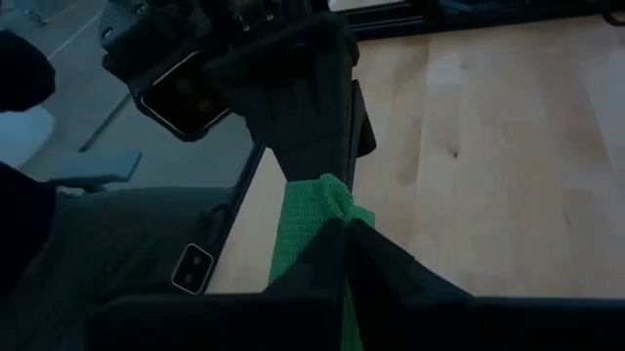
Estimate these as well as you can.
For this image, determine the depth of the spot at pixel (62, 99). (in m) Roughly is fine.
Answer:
2.50 m.
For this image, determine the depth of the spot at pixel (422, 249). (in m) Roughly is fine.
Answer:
0.30 m.
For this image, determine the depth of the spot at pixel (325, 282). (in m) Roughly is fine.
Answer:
0.06 m.
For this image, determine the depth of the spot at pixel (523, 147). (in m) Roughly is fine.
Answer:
0.33 m.
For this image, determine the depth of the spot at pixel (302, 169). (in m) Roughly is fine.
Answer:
0.12 m.
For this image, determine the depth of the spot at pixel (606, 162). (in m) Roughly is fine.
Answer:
0.30 m.
